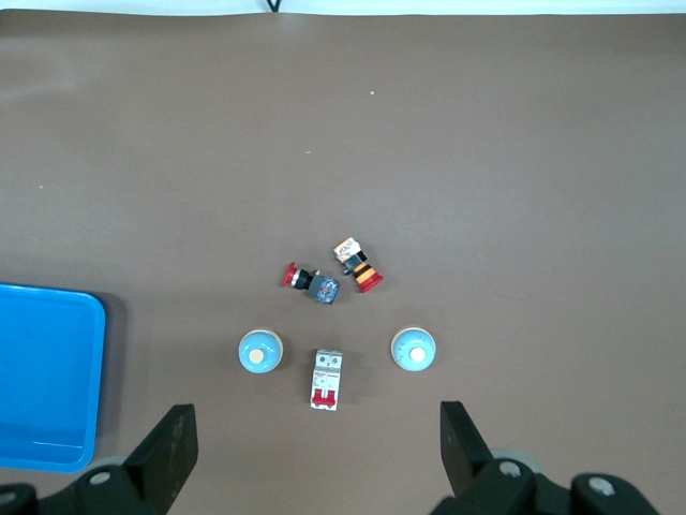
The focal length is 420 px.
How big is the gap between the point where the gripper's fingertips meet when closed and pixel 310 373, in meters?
0.471

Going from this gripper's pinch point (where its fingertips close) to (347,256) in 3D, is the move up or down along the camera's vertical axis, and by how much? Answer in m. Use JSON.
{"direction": "up", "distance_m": 0.063}

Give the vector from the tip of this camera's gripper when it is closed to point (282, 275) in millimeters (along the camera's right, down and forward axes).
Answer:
(-83, -36, 453)

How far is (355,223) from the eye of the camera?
61.3cm

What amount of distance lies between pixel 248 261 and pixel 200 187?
0.429 feet

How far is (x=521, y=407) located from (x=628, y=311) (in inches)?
8.36

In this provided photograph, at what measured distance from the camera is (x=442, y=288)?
61.4cm

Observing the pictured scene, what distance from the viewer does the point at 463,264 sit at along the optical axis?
0.612m

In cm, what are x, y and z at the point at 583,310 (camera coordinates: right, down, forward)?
(35.3, 7.6, 61.0)

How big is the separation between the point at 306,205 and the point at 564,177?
0.383 meters

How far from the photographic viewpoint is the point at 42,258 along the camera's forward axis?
620 millimetres

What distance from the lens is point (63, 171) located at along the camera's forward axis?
24.36 inches

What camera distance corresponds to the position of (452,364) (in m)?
0.615

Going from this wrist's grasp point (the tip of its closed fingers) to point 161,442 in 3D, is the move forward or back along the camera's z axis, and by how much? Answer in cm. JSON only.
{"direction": "back", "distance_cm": 4.3}

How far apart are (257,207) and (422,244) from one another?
25.0 cm

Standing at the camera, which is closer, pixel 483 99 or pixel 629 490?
pixel 629 490

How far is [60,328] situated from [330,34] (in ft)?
1.953

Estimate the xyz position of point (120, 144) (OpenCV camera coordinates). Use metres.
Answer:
(-0.337, -0.172, 0.617)

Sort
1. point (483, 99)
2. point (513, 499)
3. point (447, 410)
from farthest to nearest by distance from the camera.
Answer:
point (483, 99)
point (447, 410)
point (513, 499)

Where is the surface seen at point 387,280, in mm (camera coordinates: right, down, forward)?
(62, 32, 615)

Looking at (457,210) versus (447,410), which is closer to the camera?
(447,410)

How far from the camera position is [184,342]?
0.621 meters

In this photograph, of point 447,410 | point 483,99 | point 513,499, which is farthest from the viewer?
point 483,99

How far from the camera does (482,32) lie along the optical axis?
60.5cm

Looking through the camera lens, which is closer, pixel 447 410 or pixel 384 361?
pixel 447 410

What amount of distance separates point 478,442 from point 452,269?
509mm

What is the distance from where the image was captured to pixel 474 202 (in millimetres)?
610
